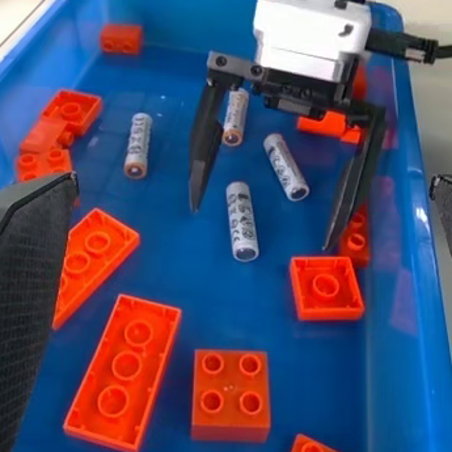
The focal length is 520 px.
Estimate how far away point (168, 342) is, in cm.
21.7
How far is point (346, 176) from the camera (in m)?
0.267
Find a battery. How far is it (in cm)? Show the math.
Pixel: (282, 161)
Endpoints: (269, 134), (300, 198)
Apparent span = sqrt((300 - 269)**2 + (198 - 134)**2) = 71 px
Real span ~ 4.5 cm
Distance = focal length * real span / apparent span = 520 * 4.5 / 71 = 33.0 cm
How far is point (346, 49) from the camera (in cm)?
21.5
